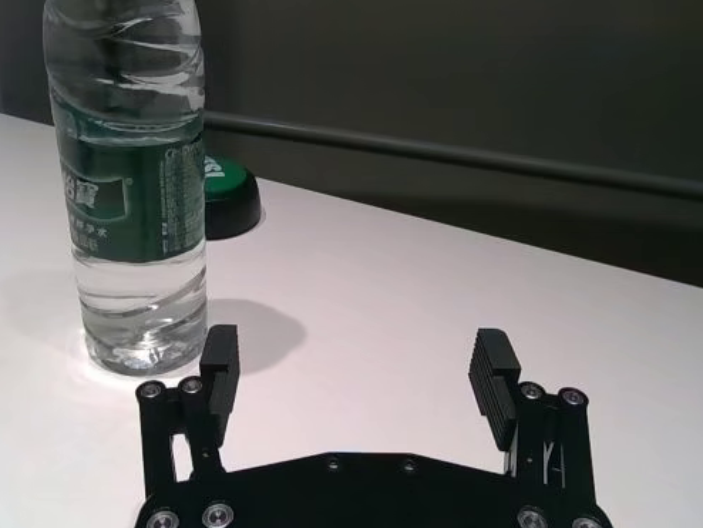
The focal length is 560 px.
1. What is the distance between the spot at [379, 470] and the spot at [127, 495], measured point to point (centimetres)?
approximately 15.0 cm
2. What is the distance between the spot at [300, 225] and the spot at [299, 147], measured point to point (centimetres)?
approximately 53.9 cm
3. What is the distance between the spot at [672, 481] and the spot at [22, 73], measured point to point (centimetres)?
approximately 69.2 cm
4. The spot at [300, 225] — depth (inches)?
approximately 16.8 in
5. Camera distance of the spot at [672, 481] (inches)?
approximately 10.0 in
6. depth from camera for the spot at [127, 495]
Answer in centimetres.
approximately 21.5 cm
